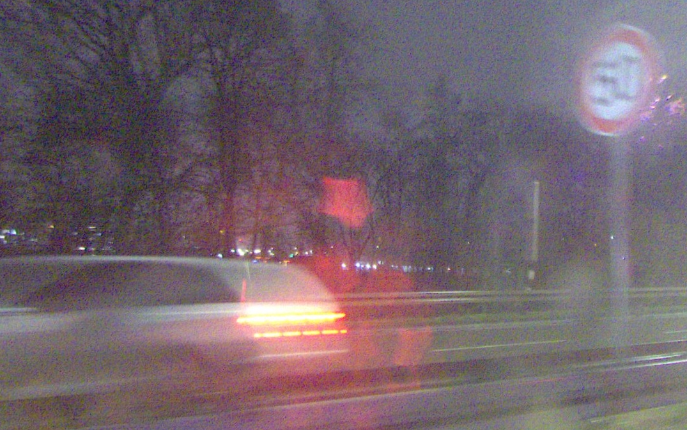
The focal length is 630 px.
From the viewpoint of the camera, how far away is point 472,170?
46.2 m

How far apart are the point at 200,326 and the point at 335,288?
4.40 feet

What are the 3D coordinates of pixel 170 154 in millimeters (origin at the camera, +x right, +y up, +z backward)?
(-6050, 2027, -24082)

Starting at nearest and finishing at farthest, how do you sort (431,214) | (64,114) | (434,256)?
(434,256)
(431,214)
(64,114)

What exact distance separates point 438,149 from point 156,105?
2199cm

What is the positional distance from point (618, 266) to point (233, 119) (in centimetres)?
1670

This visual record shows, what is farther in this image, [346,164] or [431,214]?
[346,164]

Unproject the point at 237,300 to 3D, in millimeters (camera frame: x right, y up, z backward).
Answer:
(-952, -761, -6027)

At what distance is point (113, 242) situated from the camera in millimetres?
29364

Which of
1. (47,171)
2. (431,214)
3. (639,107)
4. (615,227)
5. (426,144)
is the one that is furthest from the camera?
(426,144)

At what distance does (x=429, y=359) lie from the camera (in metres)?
8.50

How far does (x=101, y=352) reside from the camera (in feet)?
18.2

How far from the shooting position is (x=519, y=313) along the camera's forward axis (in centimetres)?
1600

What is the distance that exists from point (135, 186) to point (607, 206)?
20801 mm

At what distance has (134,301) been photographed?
18.3 ft

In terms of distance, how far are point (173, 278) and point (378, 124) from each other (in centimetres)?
1857

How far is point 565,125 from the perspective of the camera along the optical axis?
455 cm

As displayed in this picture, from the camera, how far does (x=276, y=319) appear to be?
6117mm

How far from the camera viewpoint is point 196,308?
19.4ft

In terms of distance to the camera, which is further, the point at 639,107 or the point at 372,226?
the point at 372,226

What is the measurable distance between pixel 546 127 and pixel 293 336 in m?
3.08

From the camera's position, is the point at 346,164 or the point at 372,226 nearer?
the point at 372,226

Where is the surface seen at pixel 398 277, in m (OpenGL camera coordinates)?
(1.72, -1.86, -19.46)
